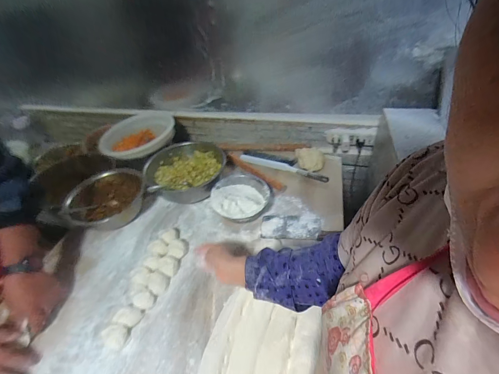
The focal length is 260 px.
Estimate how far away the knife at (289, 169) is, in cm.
94.6
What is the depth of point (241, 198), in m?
0.768
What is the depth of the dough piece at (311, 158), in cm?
97.1
